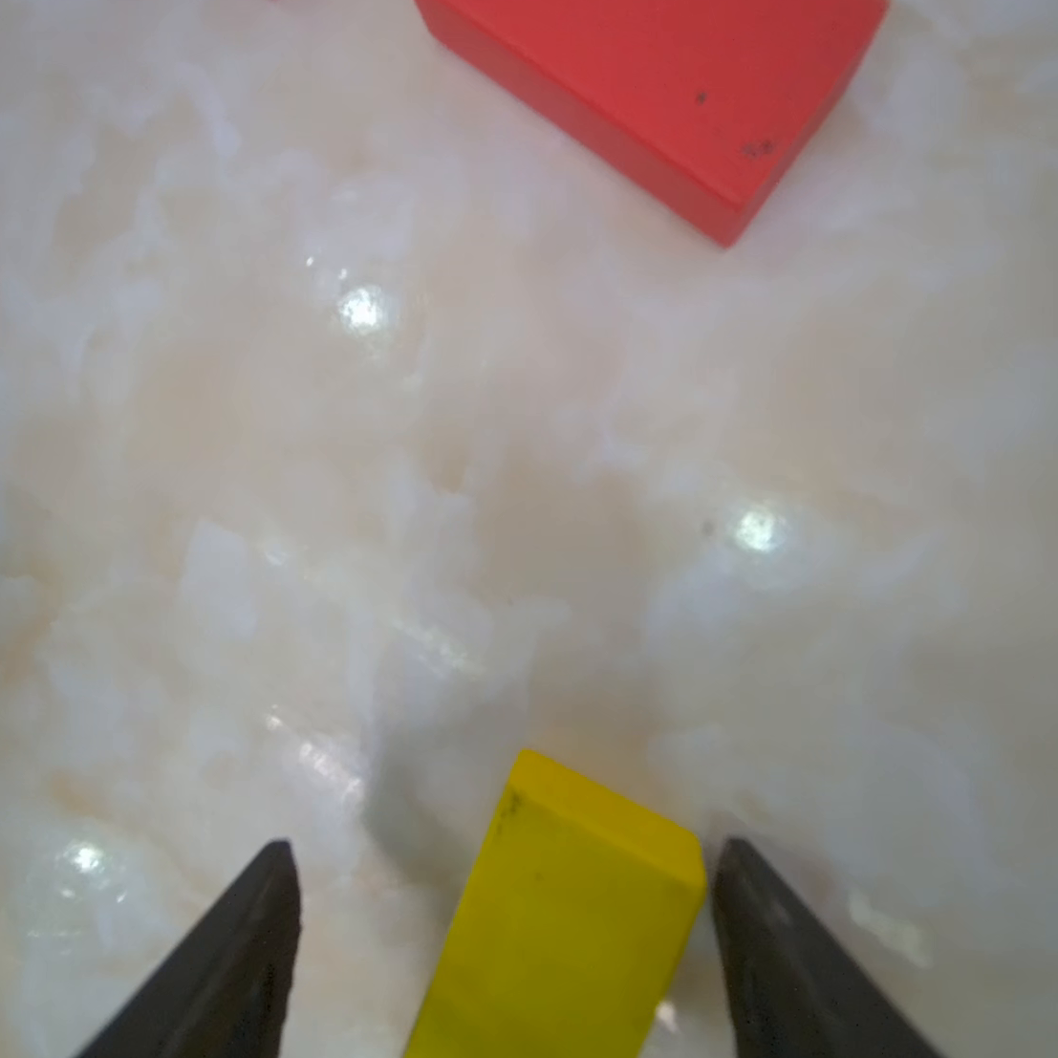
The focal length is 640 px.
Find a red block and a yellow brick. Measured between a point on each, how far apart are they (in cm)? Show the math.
Red block: pixel (688, 72), depth ≈ 8.6 cm
Yellow brick: pixel (586, 884), depth ≈ 8.7 cm
Gap across the image ≈ 10.3 cm
Depth gap = 8.7 − 8.6 = 0.1 cm
Total distance = √(gap across the image² + depth gap²) = √(10.3² + 0.1²) = 10.3 cm
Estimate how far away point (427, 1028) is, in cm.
9.2
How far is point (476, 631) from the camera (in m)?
0.107
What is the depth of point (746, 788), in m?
0.098
